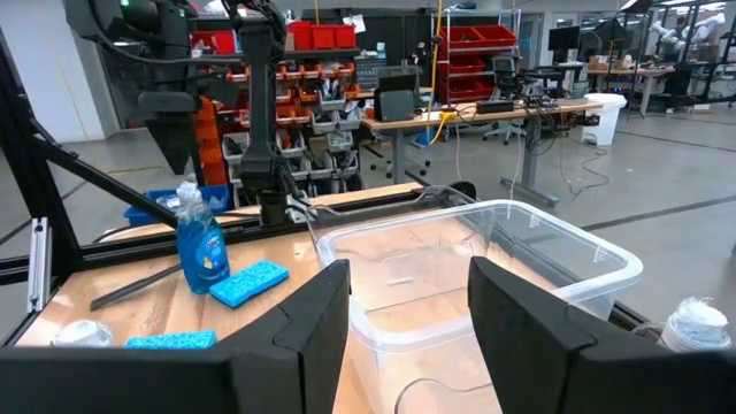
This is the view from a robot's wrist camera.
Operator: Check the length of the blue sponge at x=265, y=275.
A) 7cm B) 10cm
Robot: B) 10cm
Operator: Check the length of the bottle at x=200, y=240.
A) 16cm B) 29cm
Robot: A) 16cm
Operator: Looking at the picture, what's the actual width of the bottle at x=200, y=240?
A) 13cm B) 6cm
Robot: B) 6cm
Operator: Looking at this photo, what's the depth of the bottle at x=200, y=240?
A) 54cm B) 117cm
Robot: A) 54cm
